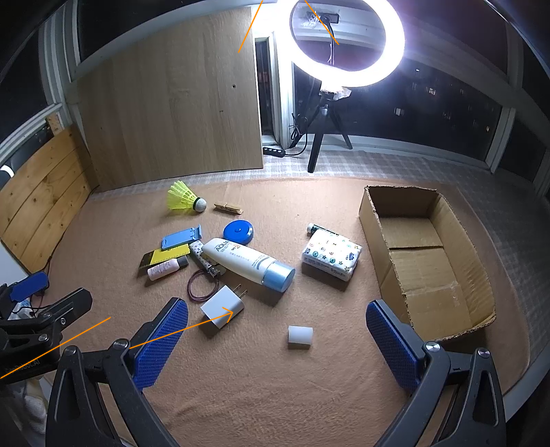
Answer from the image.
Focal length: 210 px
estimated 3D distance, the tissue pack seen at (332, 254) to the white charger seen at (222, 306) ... 16.2 centimeters
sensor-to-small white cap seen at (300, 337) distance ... 23.2 centimeters
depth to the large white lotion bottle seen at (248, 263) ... 28.3 centimeters
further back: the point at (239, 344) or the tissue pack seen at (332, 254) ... the tissue pack seen at (332, 254)
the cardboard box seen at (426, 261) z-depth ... 28.9 centimeters
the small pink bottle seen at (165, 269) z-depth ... 30.1 centimeters
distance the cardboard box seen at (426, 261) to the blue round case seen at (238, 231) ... 32.4 centimeters
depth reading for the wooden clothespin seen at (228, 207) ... 39.2 centimeters
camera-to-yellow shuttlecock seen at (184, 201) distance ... 38.7 centimeters
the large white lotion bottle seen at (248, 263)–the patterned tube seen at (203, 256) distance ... 8.4 centimeters
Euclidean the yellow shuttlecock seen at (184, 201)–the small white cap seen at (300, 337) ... 32.2 centimeters
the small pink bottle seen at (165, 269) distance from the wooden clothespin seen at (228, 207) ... 16.4 centimeters
